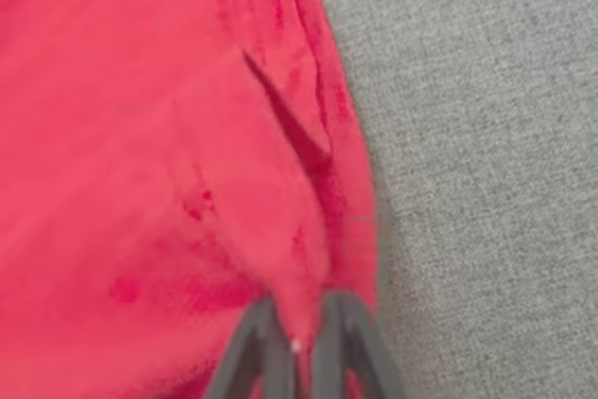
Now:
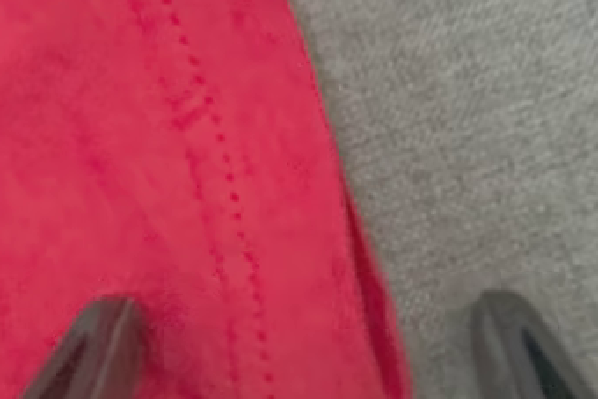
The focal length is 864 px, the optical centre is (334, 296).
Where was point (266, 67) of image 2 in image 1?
[327, 78]
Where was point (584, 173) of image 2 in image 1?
[483, 137]
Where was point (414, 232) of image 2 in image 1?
[392, 160]
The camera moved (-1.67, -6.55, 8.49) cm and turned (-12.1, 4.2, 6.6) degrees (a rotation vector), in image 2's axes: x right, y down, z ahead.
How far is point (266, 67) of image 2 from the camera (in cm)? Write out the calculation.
Match in image 1: (327, 78)
Lens distortion: small
Without the rotation = (327, 78) rotated by (12.1, -4.2, -6.6) degrees = (222, -125)
Parallax in y = -125 - 67 = -192 px
Pixels from centre = -125 - 296 = -421 px
Depth = (focal length × move down - pixels from centre × move ahead) / parallax = (864 × (-6.55) - (-421) × 8.49) / (-192) = (-5659.2 - (-3574.29)) / (-192) = -2084.91 / (-192) = 10.9 cm
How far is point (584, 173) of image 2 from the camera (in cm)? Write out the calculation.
Match in image 1: (483, 137)
Lens distortion: small
Without the rotation = (483, 137) rotated by (12.1, -4.2, -6.6) degrees = (395, -73)
Parallax in y = -73 - 173 = -246 px
Pixels from centre = -73 - 296 = -369 px
Depth = (focal length × move down - pixels from centre × move ahead) / parallax = (864 × (-6.55) - (-369) × 8.49) / (-246) = (-5659.2 - (-3132.81)) / (-246) = -2526.39 / (-246) = 10.3 cm
